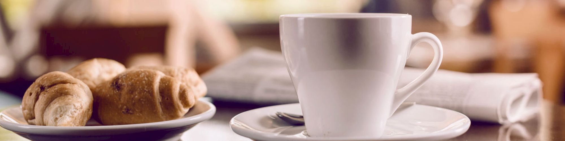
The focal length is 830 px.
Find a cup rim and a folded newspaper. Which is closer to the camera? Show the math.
Cup rim: pixel (345, 15), depth ~ 54.4 cm
Folded newspaper: pixel (439, 90), depth ~ 69.1 cm
Depths: 54.4 < 69.1
Closer to the camera: cup rim
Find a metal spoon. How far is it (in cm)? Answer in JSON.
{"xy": [301, 118], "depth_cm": 58.1}
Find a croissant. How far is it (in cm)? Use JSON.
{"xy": [141, 98], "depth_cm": 54.5}
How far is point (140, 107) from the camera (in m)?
0.545
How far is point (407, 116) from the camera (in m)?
0.580
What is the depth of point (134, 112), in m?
0.545
